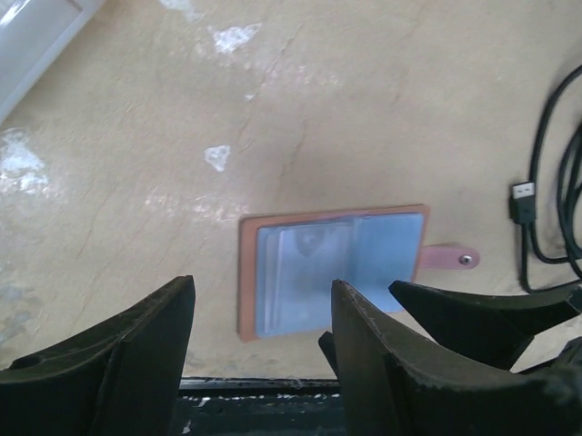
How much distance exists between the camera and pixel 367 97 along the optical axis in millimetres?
270

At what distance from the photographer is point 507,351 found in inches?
9.60

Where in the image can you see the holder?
(332,273)

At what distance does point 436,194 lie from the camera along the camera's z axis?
1.073ft

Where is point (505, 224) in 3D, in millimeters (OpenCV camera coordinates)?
(203, 6, 372)

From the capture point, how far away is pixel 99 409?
2.68 inches

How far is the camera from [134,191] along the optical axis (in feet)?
0.781

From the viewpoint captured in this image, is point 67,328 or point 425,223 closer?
point 67,328

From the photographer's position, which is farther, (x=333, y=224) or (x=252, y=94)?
(x=333, y=224)

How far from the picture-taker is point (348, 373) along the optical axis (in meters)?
0.107

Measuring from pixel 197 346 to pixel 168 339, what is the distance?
20.5 centimetres

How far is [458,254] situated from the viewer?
35.6 cm

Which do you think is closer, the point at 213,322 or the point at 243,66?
the point at 243,66

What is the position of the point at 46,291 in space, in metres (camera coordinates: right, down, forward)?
(-0.156, 0.047, 0.243)

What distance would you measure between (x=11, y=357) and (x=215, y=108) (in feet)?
0.696

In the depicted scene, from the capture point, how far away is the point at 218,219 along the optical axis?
0.871ft

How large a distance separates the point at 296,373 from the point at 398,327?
282mm

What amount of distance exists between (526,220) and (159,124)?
0.326 m
